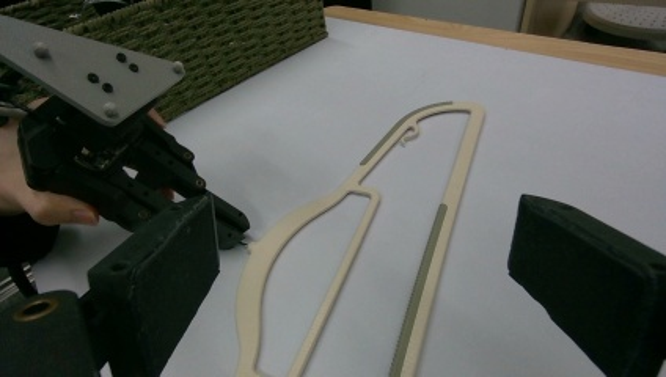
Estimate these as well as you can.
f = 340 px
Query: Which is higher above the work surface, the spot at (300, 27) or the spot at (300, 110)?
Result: The spot at (300, 27).
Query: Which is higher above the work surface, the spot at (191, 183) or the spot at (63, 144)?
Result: The spot at (63, 144).
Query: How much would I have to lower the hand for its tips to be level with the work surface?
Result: 107 mm.
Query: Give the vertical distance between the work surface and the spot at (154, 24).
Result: 98 mm.
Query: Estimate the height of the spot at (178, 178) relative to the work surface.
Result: 51 mm.
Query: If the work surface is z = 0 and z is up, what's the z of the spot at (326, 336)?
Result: 0 mm.
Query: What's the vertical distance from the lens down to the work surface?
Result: 190 mm.
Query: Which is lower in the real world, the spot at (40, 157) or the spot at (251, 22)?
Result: The spot at (251, 22).
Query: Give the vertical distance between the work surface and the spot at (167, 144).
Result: 68 mm.
